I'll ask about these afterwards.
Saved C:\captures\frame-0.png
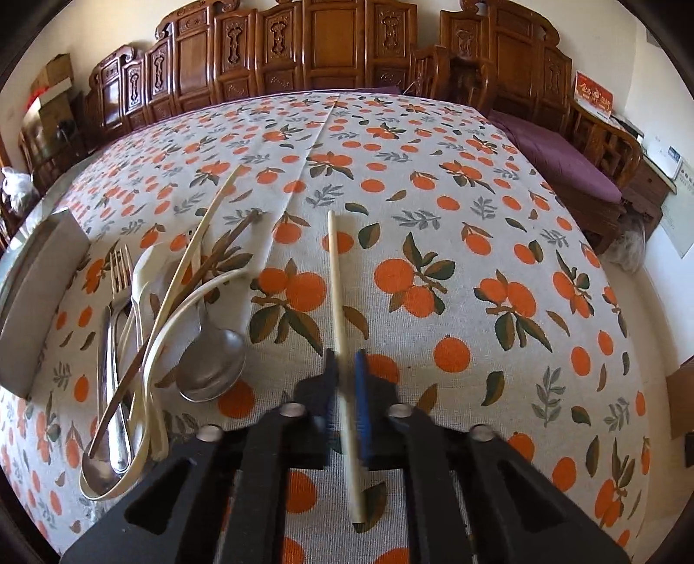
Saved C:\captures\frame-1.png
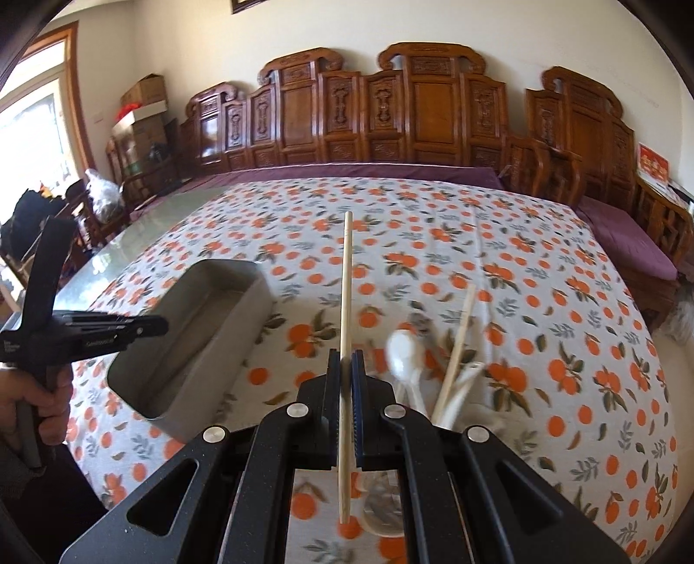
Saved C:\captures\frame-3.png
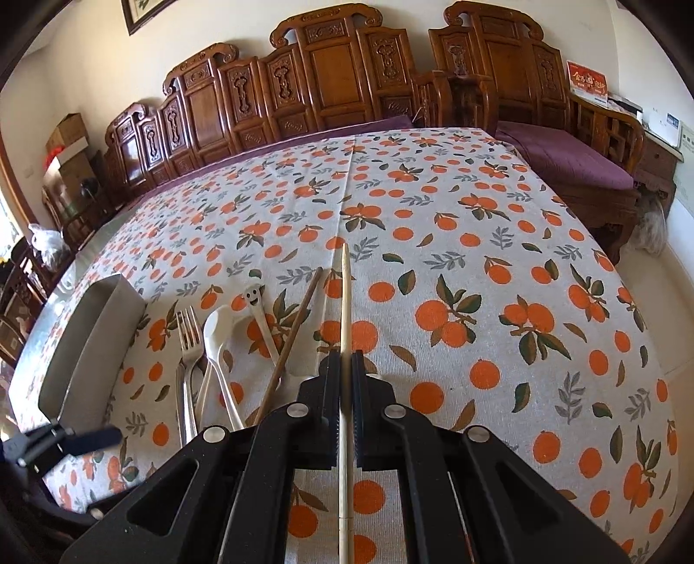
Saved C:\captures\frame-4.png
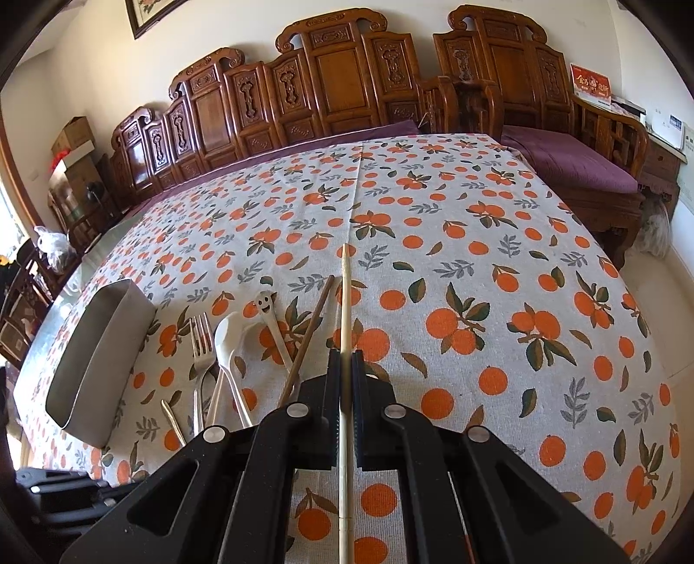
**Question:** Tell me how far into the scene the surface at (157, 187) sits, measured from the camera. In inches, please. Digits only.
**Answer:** 52

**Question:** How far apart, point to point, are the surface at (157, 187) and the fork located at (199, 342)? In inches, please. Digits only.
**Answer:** 67

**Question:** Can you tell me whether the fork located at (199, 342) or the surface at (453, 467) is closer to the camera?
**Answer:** surface at (453, 467)

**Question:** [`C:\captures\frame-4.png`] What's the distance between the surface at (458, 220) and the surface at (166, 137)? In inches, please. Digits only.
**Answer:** 67

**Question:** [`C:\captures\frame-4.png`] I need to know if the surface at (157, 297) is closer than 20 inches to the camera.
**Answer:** yes

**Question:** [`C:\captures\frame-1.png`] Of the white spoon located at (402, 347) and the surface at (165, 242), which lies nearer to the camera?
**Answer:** white spoon located at (402, 347)

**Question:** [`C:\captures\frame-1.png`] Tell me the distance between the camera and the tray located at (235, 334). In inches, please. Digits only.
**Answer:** 9

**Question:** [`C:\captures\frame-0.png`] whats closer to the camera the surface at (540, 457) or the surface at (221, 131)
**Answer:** surface at (540, 457)

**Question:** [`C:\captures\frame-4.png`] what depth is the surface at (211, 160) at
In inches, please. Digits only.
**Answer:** 48

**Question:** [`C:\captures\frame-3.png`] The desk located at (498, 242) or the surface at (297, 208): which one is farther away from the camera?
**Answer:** surface at (297, 208)

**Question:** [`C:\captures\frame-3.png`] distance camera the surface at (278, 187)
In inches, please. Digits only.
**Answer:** 16

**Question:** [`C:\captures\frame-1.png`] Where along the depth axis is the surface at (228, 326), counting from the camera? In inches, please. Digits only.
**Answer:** 9

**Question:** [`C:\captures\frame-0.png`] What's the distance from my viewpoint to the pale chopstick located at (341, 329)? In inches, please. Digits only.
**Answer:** 5

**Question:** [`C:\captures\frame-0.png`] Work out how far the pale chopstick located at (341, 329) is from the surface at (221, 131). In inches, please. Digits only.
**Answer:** 16

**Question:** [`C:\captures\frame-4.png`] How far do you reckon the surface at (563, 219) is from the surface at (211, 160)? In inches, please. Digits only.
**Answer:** 60

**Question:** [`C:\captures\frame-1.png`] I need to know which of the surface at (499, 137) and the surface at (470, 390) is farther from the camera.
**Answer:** surface at (499, 137)

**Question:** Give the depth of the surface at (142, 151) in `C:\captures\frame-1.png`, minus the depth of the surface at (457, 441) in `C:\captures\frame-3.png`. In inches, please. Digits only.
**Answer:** 48

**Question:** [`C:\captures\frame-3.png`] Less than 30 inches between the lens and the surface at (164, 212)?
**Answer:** yes

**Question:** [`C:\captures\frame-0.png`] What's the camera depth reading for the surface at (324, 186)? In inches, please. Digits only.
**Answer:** 9

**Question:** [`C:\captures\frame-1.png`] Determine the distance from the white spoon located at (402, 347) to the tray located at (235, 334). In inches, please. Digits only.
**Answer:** 6

